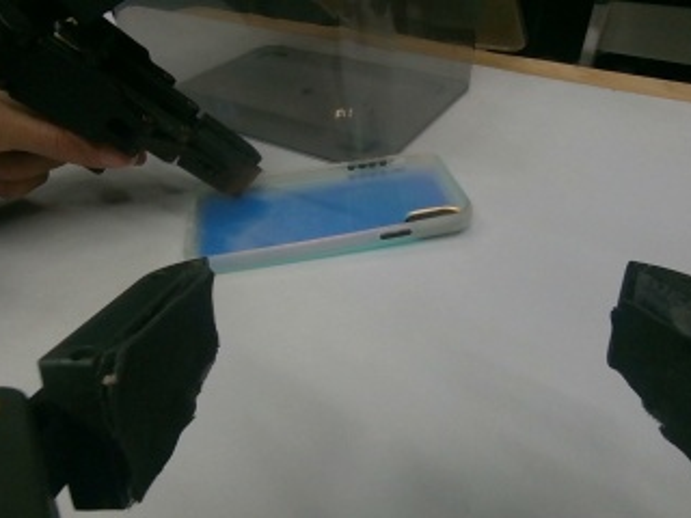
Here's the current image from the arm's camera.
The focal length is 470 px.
**The spot at pixel (48, 387) vs the case seen at (329, 212), which is nearer the lens?
A. the case seen at (329, 212) B. the spot at pixel (48, 387)**
B

**The spot at pixel (385, 247) vs the spot at pixel (186, 370), which is nearer the lens?
A. the spot at pixel (385, 247) B. the spot at pixel (186, 370)**
B

**The spot at pixel (281, 238) vs the spot at pixel (679, 406), which is nearer the lens?
A. the spot at pixel (679, 406) B. the spot at pixel (281, 238)**
A

**Please report the distance between the lens and the spot at pixel (603, 227).
A. 6.1 inches B. 3.9 inches C. 9.4 inches**
C

**Please report the distance between the lens and the spot at pixel (337, 301).
A. 16.7 inches B. 8.4 inches C. 4.2 inches**
B

